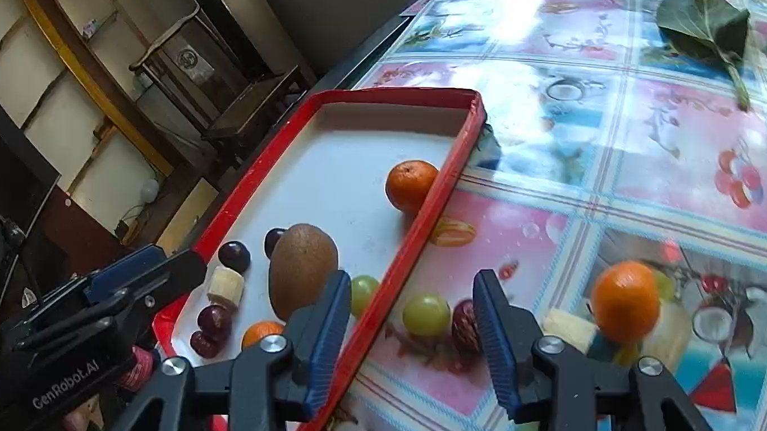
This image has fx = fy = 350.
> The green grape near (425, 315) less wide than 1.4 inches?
yep
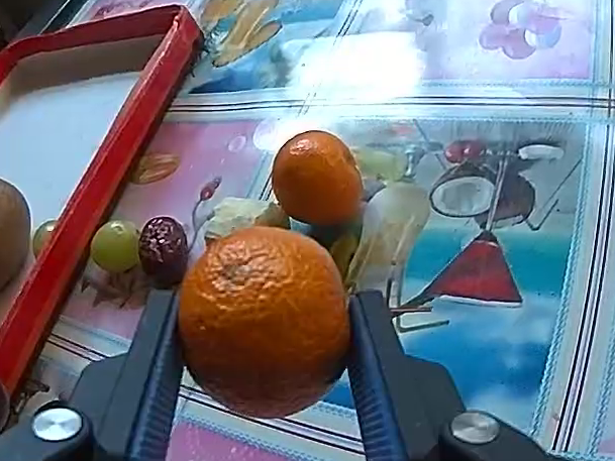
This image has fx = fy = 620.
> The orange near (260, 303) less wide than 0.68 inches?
nope
